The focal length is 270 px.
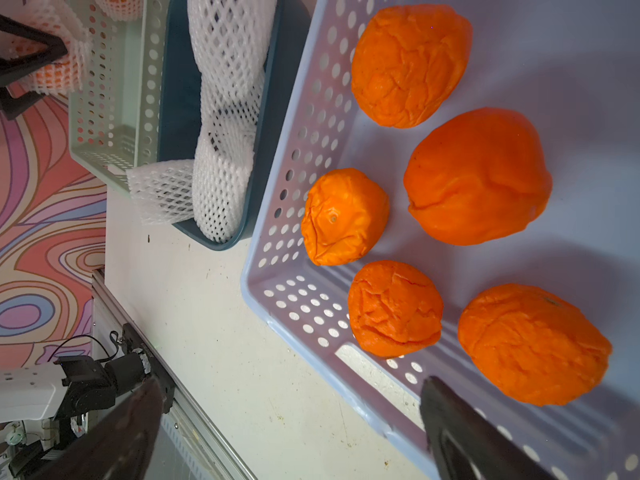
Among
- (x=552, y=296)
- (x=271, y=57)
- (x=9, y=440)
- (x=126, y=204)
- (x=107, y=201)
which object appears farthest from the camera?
(x=9, y=440)

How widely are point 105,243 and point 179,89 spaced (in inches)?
18.81

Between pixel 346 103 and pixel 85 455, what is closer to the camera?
pixel 85 455

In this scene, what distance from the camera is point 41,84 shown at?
0.931 ft

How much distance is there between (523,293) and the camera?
0.547ft

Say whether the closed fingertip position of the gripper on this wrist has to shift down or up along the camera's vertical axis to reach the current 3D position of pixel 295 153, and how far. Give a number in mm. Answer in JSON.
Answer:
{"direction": "up", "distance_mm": 111}

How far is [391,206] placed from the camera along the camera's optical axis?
23.3 centimetres

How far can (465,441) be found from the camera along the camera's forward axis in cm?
7.4

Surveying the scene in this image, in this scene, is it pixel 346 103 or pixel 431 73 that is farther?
pixel 346 103

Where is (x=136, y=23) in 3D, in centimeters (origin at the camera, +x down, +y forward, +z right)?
(-34.2, 42.4, -31.1)

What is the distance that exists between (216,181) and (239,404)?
1.017 ft

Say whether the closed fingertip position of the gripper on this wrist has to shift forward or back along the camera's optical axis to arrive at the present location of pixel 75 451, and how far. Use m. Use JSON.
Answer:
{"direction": "back", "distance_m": 0.035}

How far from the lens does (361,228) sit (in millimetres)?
195

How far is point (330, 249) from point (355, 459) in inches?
8.50

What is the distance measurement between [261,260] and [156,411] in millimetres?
144

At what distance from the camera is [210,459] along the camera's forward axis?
0.427 metres

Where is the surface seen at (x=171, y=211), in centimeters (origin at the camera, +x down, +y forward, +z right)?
(-3.0, 28.4, -16.6)

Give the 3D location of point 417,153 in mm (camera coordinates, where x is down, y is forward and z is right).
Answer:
(-49, 168, 58)

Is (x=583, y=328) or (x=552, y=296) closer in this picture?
(x=583, y=328)

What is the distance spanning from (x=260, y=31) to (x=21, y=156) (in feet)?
2.019

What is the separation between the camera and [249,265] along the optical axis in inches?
8.62

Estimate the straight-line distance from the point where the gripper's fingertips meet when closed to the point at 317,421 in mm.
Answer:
249

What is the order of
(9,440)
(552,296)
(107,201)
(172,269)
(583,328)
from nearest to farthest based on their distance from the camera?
(583,328)
(552,296)
(172,269)
(107,201)
(9,440)

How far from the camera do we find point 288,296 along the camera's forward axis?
0.765 ft

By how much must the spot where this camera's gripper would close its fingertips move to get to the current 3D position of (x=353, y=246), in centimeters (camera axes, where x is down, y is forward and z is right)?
(-4.6, 10.6, 3.2)

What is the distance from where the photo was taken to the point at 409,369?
20.8 centimetres

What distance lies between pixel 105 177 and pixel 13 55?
14.3cm
